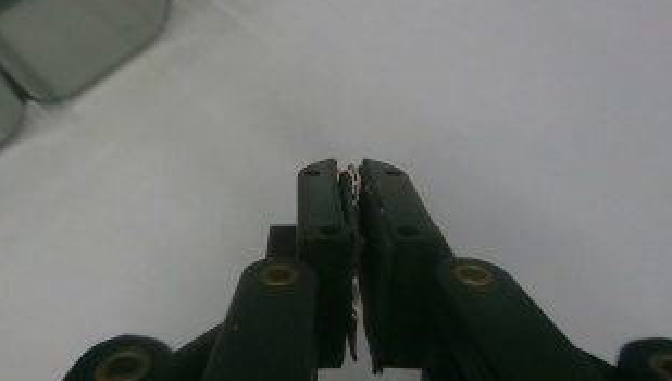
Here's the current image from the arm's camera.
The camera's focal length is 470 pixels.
From the viewpoint of this photo, the spot at 640,16 is 0.19 m away.
The spot at 179,340 appears at a camera distance of 0.13 m.
The nearer to the camera, of the spot at 425,284 and the spot at 153,255, is the spot at 425,284.
The camera's distance to the spot at 242,107 is greater than its distance to the spot at 94,318 by 0.03 m.
Along the camera's viewing axis, the spot at 549,166 is 0.16 m out.
